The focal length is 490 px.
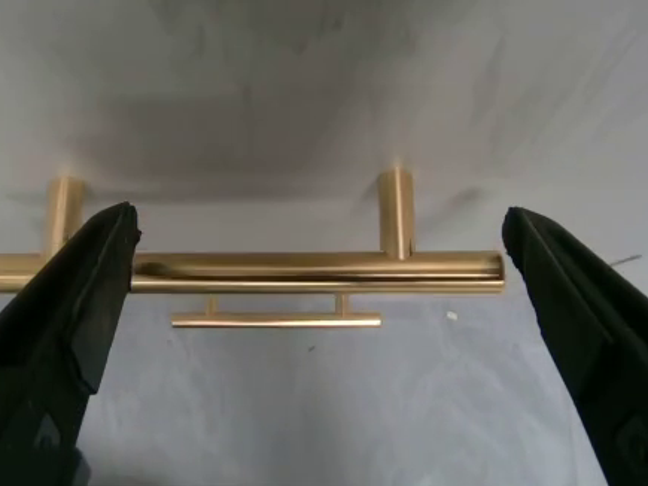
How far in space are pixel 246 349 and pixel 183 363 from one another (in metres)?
0.068

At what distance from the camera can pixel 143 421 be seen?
0.496 m

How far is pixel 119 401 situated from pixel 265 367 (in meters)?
0.156

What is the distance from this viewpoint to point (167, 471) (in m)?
0.488

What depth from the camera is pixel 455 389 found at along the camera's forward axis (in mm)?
517

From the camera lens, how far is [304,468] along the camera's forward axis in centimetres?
49.8

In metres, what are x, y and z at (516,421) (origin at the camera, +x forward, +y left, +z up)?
(0.514, -0.193, -0.181)

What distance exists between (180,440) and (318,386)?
15.1 cm

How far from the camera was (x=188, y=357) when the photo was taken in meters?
0.512

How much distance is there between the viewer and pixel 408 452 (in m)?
0.504

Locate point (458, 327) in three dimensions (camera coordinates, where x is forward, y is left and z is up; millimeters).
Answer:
(531, -140, -89)

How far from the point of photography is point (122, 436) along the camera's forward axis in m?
0.492

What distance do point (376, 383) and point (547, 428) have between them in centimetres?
17.7

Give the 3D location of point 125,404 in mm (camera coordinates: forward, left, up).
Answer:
(498, 207, -169)

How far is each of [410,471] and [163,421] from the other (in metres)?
0.257

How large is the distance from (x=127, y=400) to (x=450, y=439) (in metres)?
0.335

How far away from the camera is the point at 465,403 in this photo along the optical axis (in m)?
0.515

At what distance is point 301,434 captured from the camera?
0.502 metres
